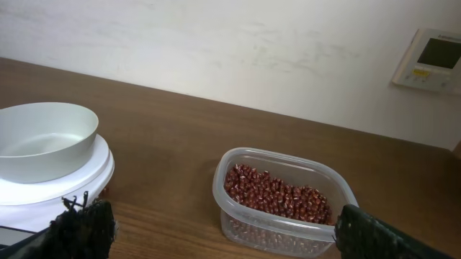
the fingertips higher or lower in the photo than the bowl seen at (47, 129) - lower
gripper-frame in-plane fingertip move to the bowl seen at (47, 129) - 247 millimetres to the left, 59 millimetres down
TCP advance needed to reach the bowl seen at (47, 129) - 211 millimetres
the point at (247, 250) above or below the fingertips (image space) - below
